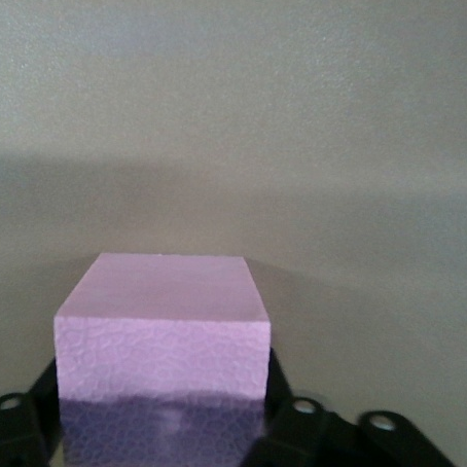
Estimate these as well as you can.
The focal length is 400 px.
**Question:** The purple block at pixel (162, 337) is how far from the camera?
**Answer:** Seen from the camera, the purple block at pixel (162, 337) lies at a depth of 11.2 cm.

